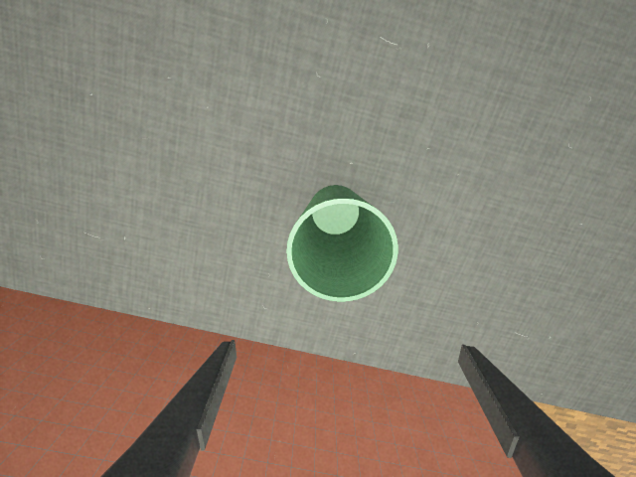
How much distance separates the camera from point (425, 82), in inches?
10.2
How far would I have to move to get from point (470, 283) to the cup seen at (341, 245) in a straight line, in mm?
145
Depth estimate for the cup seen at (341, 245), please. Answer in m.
0.278
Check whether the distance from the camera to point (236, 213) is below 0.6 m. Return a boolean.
True
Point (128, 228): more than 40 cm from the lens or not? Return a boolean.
False
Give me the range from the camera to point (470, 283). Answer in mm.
321
